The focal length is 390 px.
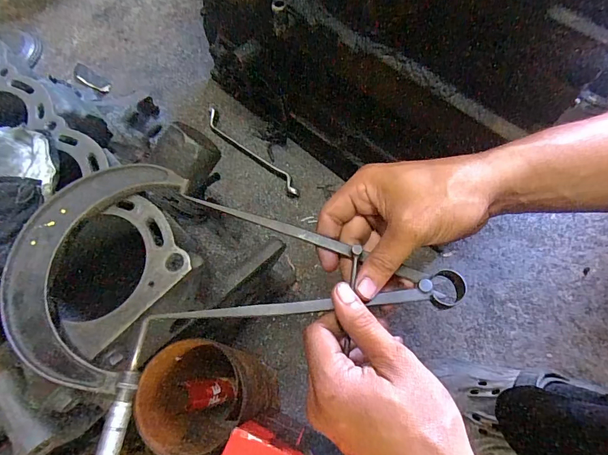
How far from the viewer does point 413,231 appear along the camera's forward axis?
25.8cm

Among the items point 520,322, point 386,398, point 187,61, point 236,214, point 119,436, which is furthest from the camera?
point 187,61

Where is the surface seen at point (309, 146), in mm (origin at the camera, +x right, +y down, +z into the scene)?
(9, -130, 617)

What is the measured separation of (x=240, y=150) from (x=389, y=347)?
490 millimetres

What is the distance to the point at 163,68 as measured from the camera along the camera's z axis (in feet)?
2.401

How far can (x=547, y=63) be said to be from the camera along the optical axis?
0.285m

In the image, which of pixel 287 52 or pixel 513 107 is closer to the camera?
pixel 513 107

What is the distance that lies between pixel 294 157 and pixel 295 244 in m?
0.155

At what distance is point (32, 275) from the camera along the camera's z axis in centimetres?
29.1

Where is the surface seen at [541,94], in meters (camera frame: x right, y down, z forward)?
(0.187, -0.105, 0.305)

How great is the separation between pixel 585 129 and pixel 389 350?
209 millimetres

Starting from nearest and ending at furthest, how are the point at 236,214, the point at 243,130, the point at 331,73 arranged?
1. the point at 236,214
2. the point at 331,73
3. the point at 243,130

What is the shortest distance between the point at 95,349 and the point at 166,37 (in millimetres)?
677

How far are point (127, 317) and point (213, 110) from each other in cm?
47.2

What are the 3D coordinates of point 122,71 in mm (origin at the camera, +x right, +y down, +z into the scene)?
(-343, -295, 728)

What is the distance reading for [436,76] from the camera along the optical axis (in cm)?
36.2

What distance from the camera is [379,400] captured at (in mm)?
213

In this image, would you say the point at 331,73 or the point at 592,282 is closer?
the point at 331,73

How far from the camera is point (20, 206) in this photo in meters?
0.309

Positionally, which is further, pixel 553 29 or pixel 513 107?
pixel 513 107

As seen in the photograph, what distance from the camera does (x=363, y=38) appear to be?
39.1 cm

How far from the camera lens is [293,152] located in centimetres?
64.6

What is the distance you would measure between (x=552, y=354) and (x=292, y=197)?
0.418m
